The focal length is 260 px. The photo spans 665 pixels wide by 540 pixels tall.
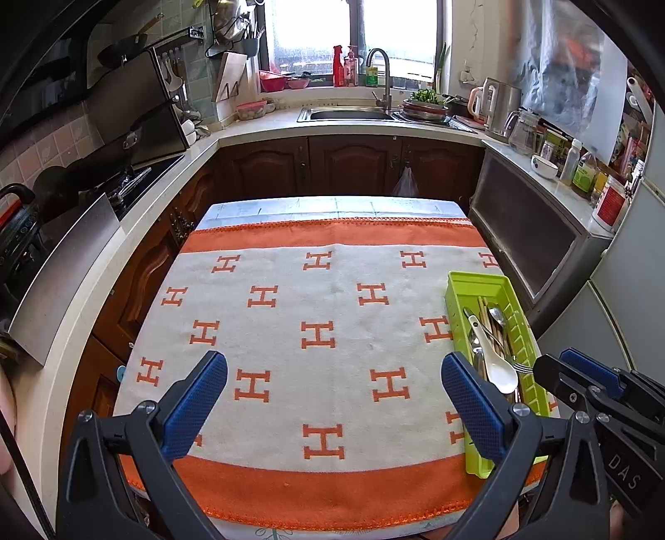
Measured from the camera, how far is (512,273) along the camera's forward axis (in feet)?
2.462

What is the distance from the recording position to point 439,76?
3.515 ft

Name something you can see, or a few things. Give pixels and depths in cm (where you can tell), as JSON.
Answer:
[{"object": "lime green utensil tray", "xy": [456, 300]}, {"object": "stove", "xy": [128, 190], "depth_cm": 52.9}, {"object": "white ceramic spoon", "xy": [496, 367], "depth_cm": 27.7}, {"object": "sink", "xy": [353, 112], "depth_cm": 105.2}]

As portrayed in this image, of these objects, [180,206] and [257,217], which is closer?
[257,217]

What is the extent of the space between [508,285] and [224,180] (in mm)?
1012

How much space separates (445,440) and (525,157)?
104.3 centimetres

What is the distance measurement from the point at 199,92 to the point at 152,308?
96.2 centimetres

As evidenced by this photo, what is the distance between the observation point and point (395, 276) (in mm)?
423

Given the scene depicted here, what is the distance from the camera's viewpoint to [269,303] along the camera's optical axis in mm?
388

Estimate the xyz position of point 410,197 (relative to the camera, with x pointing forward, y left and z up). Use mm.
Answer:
(987, -326, 353)

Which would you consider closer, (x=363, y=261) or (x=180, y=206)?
(x=363, y=261)

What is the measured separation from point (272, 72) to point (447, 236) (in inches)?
51.03

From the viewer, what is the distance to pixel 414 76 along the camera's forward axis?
108.2 centimetres

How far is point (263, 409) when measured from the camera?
0.276 m

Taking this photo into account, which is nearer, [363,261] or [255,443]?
[255,443]

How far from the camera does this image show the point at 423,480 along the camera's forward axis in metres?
0.208

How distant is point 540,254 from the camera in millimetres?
607

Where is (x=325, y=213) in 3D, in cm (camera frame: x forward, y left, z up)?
(56.1, 1.3, 15.4)
